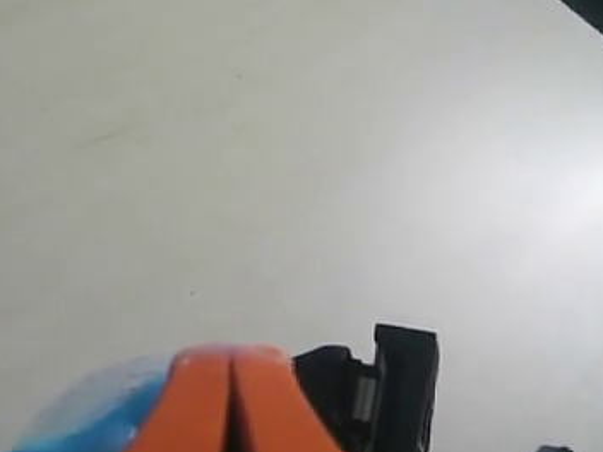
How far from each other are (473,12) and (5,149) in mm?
396

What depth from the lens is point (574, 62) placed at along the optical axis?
2.248 ft

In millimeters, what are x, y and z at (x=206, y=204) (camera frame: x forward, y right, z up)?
(472, -54, 12)

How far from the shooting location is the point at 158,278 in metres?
0.43

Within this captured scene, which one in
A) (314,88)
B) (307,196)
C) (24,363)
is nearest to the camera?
(24,363)

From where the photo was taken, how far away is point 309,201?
502 mm

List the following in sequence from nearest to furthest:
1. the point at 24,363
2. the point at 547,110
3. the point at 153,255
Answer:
1. the point at 24,363
2. the point at 153,255
3. the point at 547,110

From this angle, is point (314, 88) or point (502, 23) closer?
point (314, 88)

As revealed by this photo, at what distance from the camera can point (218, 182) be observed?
484 mm

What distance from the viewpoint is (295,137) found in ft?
1.73

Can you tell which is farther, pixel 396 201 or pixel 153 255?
pixel 396 201

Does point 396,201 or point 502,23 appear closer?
point 396,201

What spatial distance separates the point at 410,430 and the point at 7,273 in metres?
0.23

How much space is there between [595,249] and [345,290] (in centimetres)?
19.2

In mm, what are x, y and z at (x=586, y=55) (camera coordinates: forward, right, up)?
(698, 227, 137)

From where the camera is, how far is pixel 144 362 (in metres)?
0.41

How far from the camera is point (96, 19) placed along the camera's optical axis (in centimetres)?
52.0

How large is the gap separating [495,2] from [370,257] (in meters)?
0.30

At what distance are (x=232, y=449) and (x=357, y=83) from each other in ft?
1.61

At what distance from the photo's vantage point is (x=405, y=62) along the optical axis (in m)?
0.61

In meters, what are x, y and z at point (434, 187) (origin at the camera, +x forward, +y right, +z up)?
(0.547, 0.084, 0.025)

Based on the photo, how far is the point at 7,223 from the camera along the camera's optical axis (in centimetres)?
41.8

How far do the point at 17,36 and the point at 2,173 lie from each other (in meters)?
0.10
